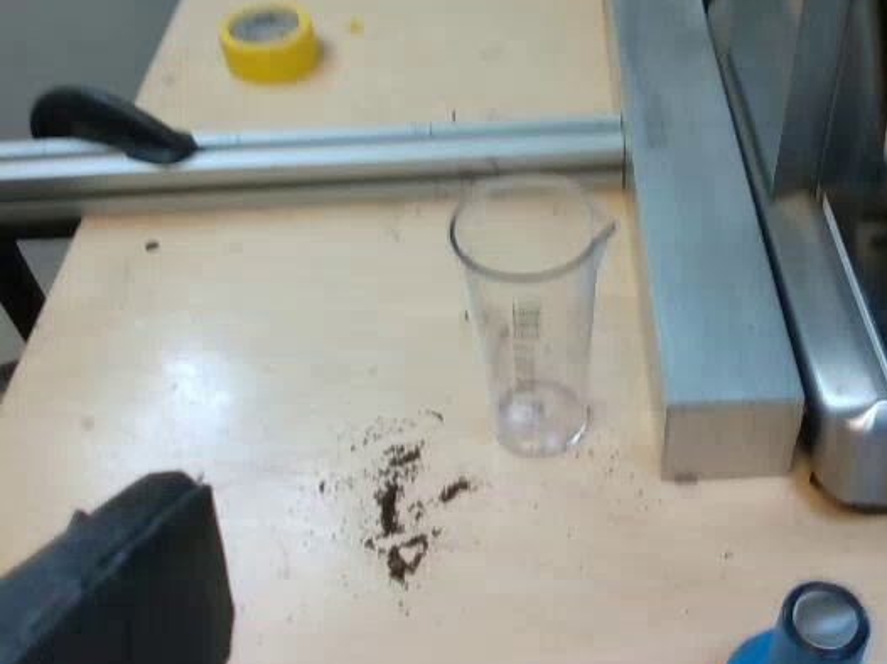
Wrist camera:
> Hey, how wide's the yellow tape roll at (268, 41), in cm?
Approximately 5.6 centimeters.
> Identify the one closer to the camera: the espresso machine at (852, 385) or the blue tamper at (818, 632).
The blue tamper, I think.
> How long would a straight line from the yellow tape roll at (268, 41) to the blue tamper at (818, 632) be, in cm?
It comes to 47.3 centimeters.
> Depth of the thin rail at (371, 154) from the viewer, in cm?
Its depth is about 53.1 centimeters.
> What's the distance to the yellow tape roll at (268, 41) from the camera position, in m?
About 0.611 meters.
